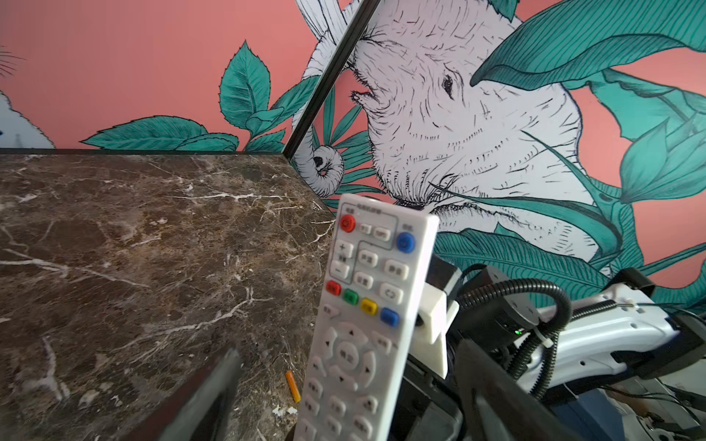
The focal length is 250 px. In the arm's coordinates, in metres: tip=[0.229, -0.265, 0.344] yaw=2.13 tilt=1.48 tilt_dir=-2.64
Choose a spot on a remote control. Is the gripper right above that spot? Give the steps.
Remote control: pixel (354, 360)
Going straight down, the gripper lands: below the picture
Offset right in the picture ≈ 0.015 m
Offset up in the picture ≈ 0.008 m
Picture right, in the arm's axes = (cos(yaw), sin(yaw)) = (cos(2.13), sin(2.13)) = (-0.531, 0.848)
Picture up, in the arm's axes = (-sin(yaw), cos(yaw)) = (-0.848, -0.531)
Move = offset right * picture right + offset up * picture up = 0.015 * (-0.531, 0.848) + 0.008 * (-0.848, -0.531) = (-0.015, 0.008) m
Goal = tip + move = (0.229, -0.265) + (-0.015, 0.008) = (0.214, -0.257) m
Length of the move = sqrt((-0.015)^2 + 0.008^2) = 0.017 m
Lined up (within 0.02 m)? 0.017 < 0.02, so yes
